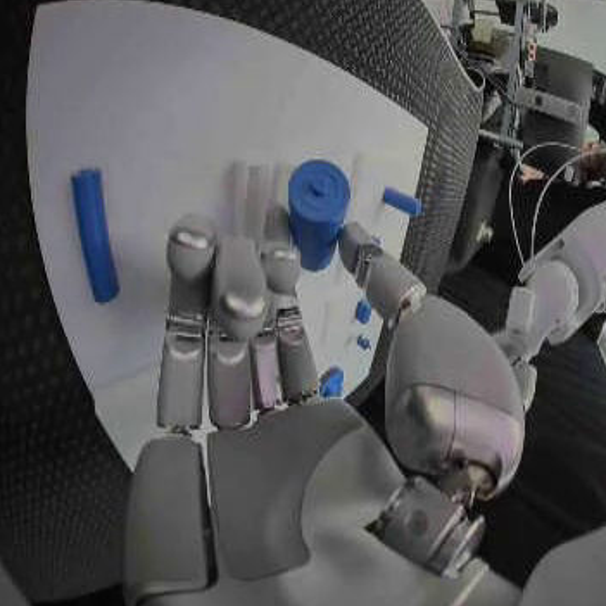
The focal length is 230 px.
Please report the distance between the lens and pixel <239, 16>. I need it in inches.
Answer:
3.4 inches or so.
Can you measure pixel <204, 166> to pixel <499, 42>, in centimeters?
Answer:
It's about 157.7 centimeters.
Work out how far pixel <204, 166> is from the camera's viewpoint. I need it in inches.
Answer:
Roughly 4.5 inches.
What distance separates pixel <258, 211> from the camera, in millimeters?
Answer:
Approximately 149 millimeters.
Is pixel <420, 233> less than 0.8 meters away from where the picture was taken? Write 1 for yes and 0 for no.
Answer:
1
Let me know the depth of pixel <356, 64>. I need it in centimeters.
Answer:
About 14.7 centimeters from the camera.
